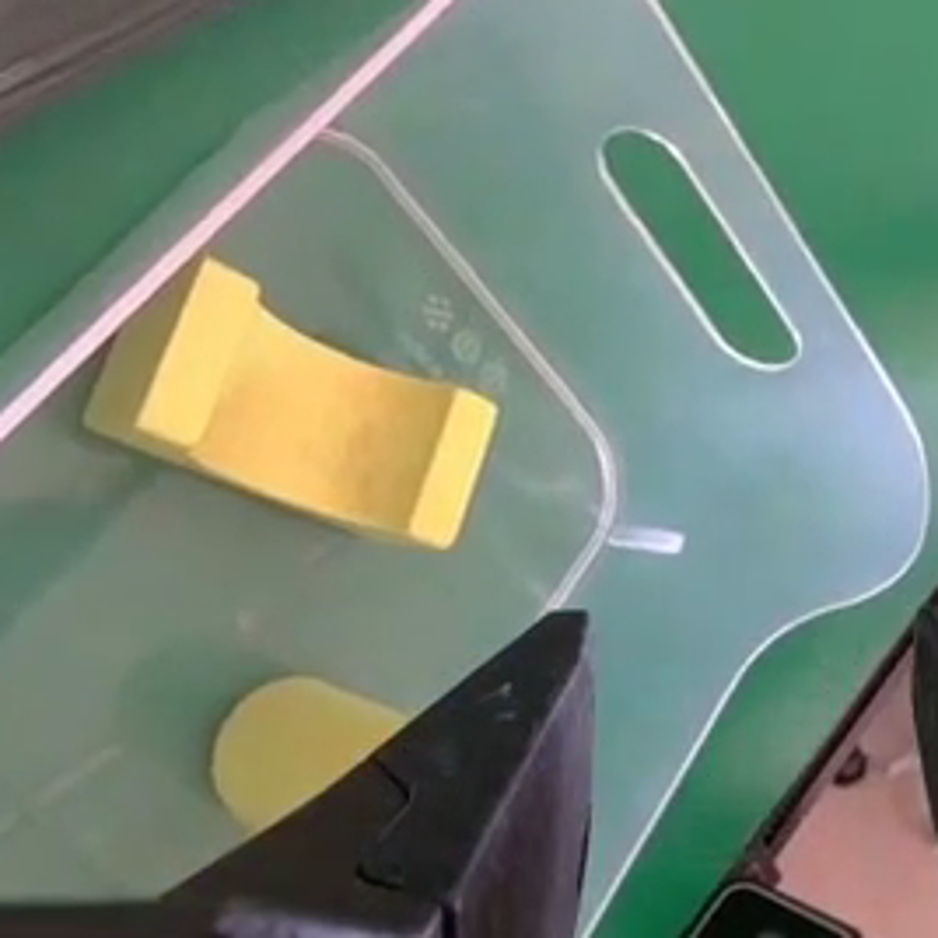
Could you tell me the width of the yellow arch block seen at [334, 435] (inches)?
1 inch
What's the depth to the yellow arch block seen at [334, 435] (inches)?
8 inches
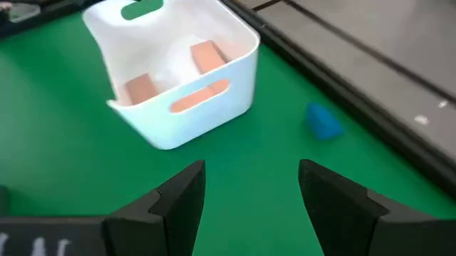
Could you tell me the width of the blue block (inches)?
1 inch
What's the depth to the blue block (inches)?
9 inches
